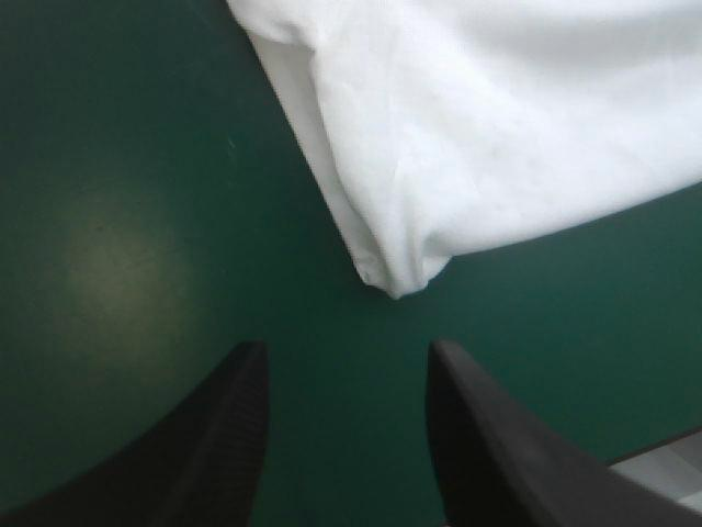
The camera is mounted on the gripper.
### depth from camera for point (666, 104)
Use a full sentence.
From where the picture was taken, point (666, 104) is about 19.8 cm away.

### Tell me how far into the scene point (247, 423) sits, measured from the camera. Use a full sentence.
From the viewpoint of this photo, point (247, 423) is 9.8 cm away.

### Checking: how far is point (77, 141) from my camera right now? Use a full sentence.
From where the picture was taken, point (77, 141) is about 19.2 cm away.

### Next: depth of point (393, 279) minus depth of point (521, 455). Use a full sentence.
The camera's distance to point (393, 279) is greater than its distance to point (521, 455) by 11.7 cm.

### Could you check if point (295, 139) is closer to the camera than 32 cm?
yep

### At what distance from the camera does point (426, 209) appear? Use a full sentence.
Along the camera's viewing axis, point (426, 209) is 18.7 cm out.

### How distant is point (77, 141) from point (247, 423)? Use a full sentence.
Point (247, 423) and point (77, 141) sit about 13.9 cm from each other.

